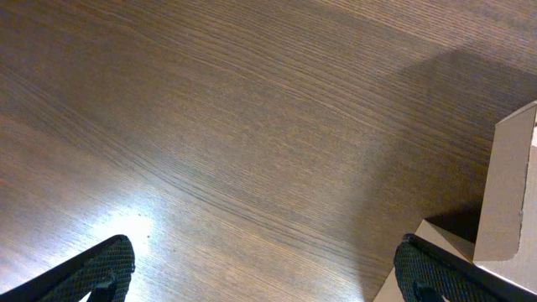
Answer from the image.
the box near (506, 242) L/R: right
the box near (506, 242) depth estimate (inches): 7.4
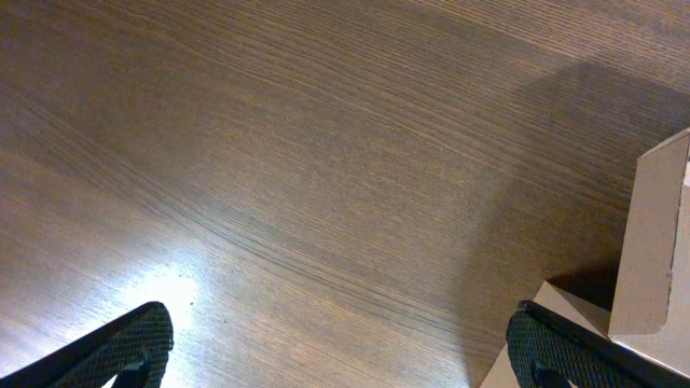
the box near (650, 314) L/R: right
the box near (650, 314) depth estimate (inches): 7.4
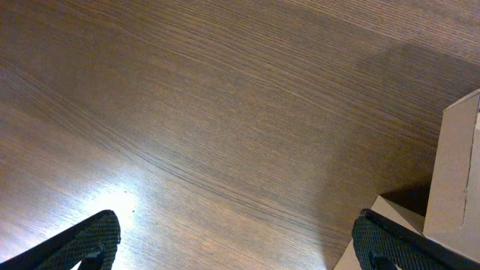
the box near (452, 218) L/R: right
the box near (452, 218) depth estimate (inches): 7.4
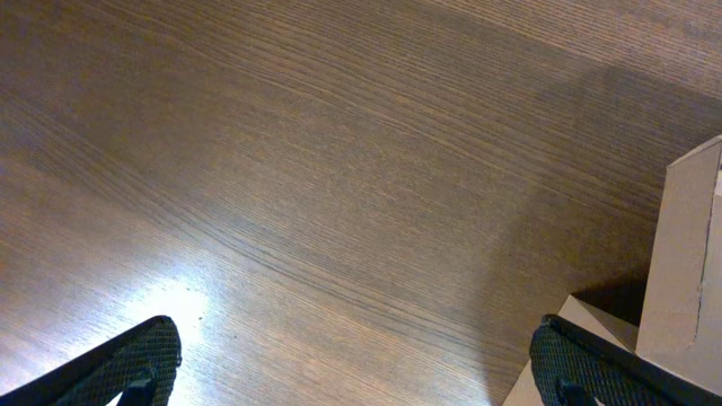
the box near (680, 326) L/R: right
the box near (680, 326) depth estimate (inches): 7.2
